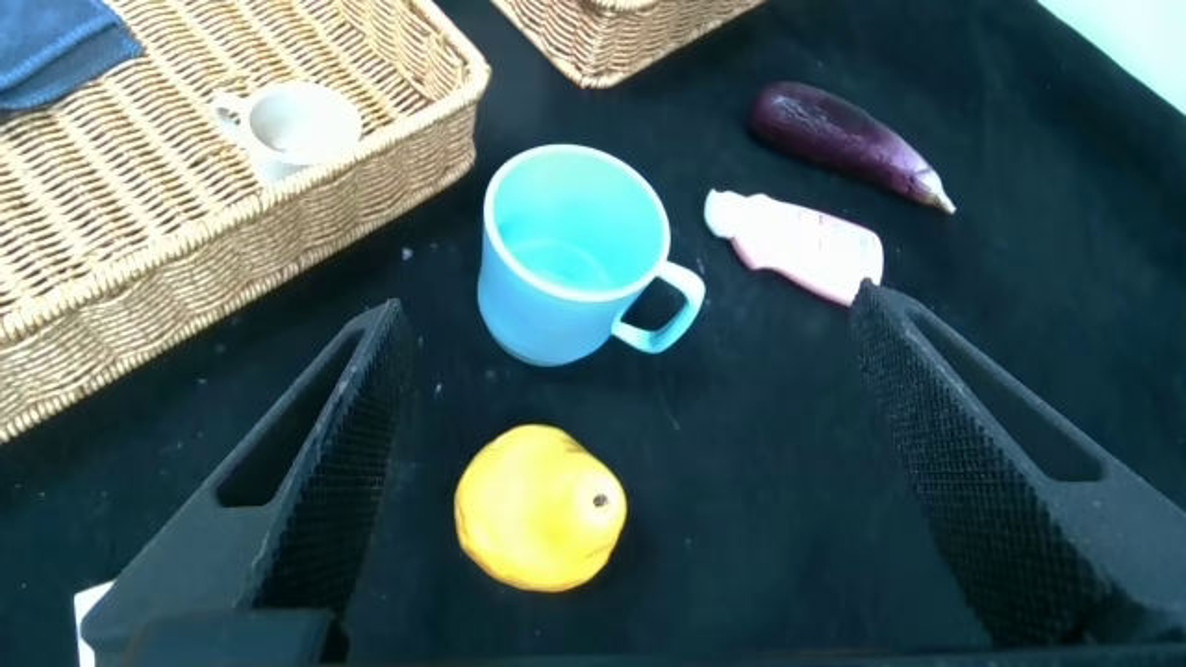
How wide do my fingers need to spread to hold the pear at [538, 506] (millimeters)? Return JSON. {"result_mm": 70}
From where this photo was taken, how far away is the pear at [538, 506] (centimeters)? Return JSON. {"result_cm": 22.9}
